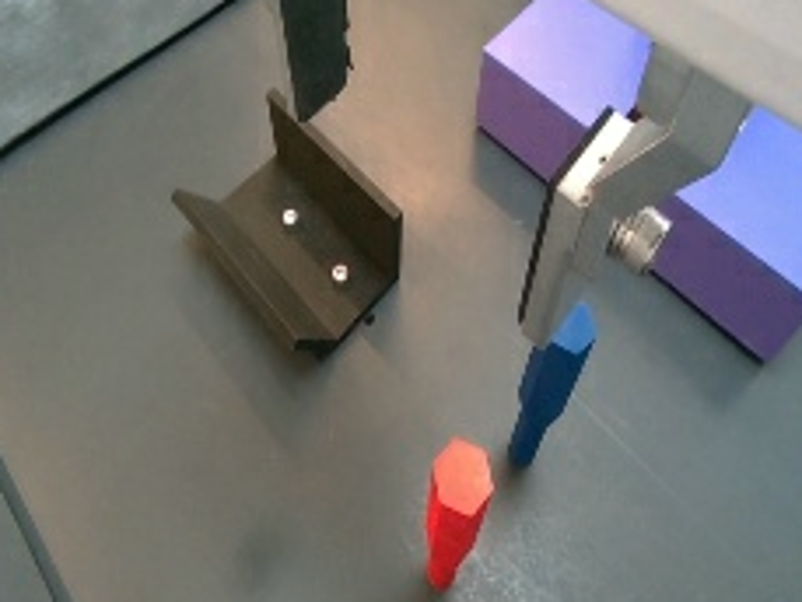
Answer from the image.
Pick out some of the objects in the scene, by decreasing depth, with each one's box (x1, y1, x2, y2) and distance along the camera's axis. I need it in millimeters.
1. black metal bracket: [172, 91, 403, 354], 363 mm
2. red hexagonal peg: [427, 438, 494, 592], 196 mm

